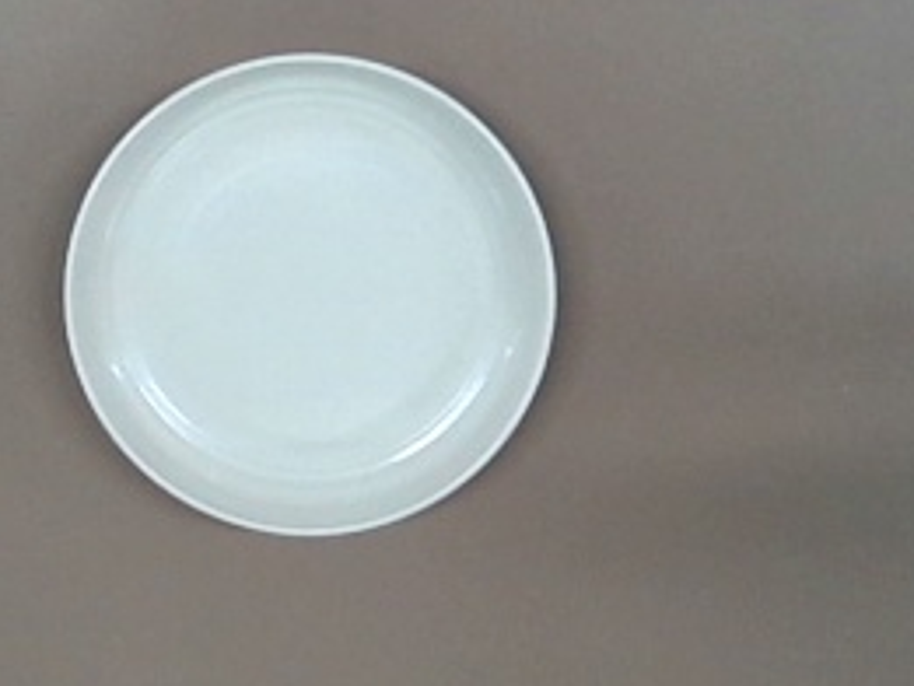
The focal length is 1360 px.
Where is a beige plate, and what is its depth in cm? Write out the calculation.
Pixel: (313, 292)
Opposite edges: (64, 295), (558, 295)
Span in the image = 558 - 64 = 494 px
Physical span ~ 20.1 cm
Distance = focal length * physical span / span in the image = 1360 * 20.1 / 494 = 55.3 cm
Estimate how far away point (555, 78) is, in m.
0.558
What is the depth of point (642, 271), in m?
0.571
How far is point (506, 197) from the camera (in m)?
0.550
